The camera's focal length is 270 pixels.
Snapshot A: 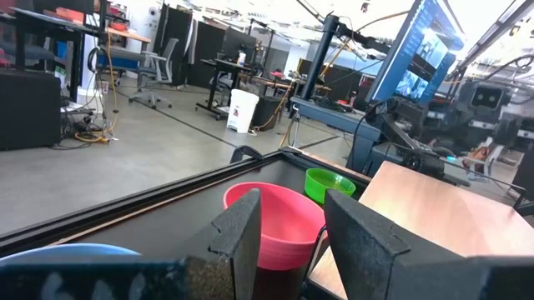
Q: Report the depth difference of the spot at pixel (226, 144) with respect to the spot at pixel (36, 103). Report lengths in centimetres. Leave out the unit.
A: 147
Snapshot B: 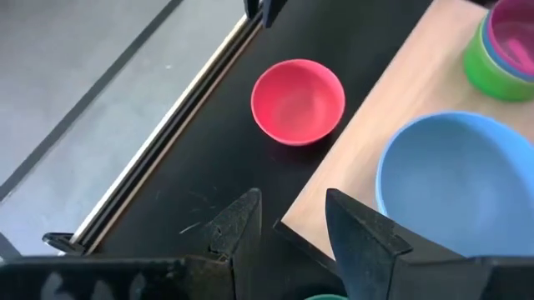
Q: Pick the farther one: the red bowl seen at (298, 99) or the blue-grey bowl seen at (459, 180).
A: red bowl
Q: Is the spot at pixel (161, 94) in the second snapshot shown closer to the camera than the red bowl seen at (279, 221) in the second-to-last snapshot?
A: No.
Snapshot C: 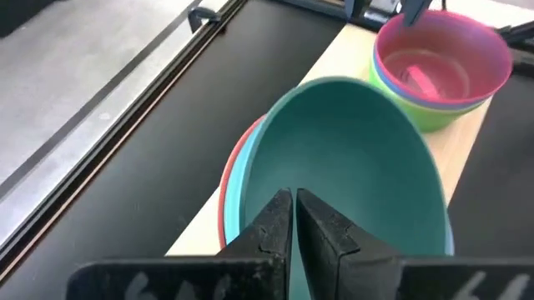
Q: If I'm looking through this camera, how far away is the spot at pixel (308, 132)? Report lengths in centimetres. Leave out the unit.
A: 17
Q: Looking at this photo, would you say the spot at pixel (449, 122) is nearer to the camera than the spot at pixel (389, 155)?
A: No.
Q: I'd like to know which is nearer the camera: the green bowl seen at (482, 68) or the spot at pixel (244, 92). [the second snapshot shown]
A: green bowl seen at (482, 68)
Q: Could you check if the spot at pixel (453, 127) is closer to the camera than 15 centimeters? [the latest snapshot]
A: No.
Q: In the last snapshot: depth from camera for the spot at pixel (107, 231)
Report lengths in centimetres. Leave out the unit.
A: 41
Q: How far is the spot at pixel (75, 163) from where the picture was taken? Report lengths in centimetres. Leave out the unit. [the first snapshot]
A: 209
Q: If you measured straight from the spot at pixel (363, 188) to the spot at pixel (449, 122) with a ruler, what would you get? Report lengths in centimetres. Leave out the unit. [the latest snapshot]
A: 15
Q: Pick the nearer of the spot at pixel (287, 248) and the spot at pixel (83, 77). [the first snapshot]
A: spot at pixel (287, 248)
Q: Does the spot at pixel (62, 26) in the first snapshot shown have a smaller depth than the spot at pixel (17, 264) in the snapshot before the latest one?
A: No.
